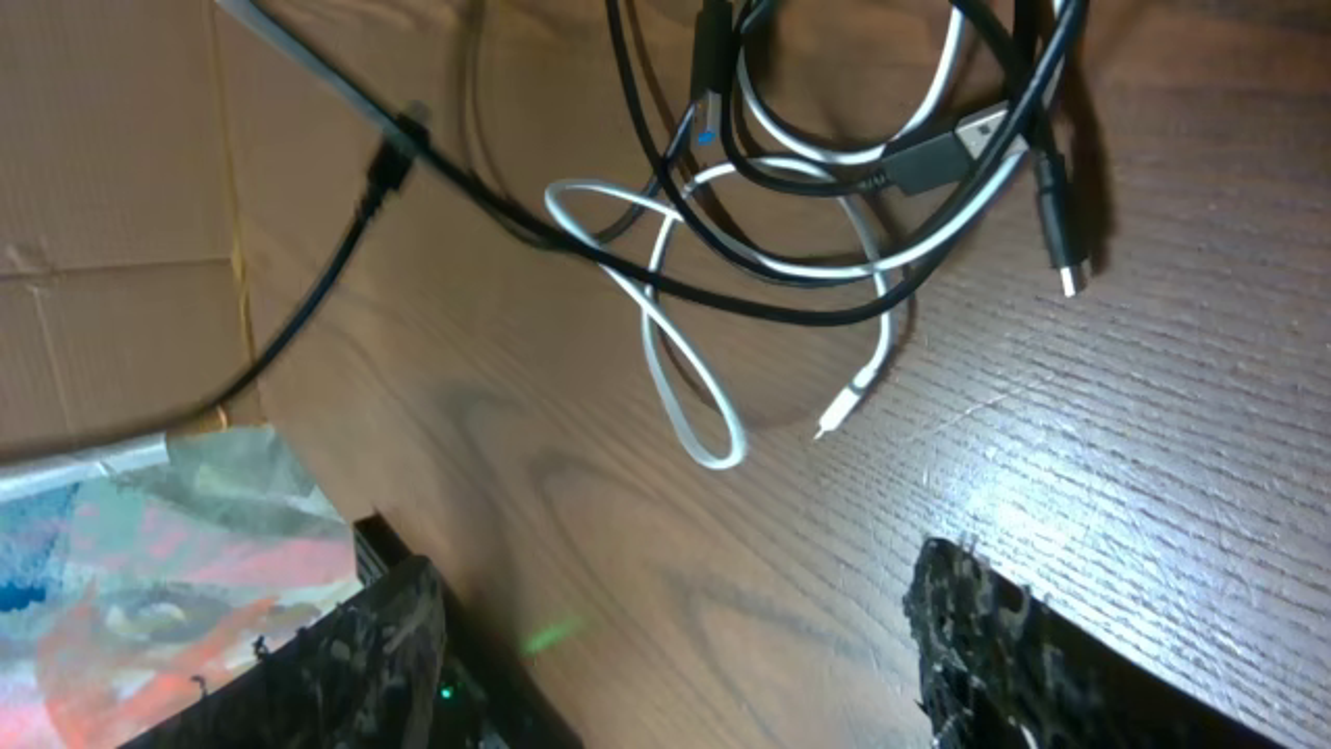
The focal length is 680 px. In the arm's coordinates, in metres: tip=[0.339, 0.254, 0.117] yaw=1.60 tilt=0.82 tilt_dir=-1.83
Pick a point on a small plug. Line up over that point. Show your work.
Small plug: at (1051, 169)
Going straight down, the gripper lands at: (1000, 431)
Gap right in the image ~ 0.008 m
Gap up in the image ~ 0.067 m
Image right, in the arm's axes = (cos(yaw), sin(yaw)) = (cos(1.60), sin(1.60)) = (-0.029, 1.000)
Image up, in the arm's axes = (-sin(yaw), cos(yaw)) = (-1.000, -0.029)
Move = gap right * image right + gap up * image up = 0.008 * (-0.029, 1.000) + 0.067 * (-1.000, -0.029) = (-0.067, 0.006) m
Target = tip + move = (0.339, 0.254) + (-0.067, 0.006) = (0.272, 0.260) m
Length of the move = sqrt((-0.067)**2 + 0.006**2) = 0.067 m
Lined up before moving (within 0.02 m)? 0.067 >= 0.02, so no
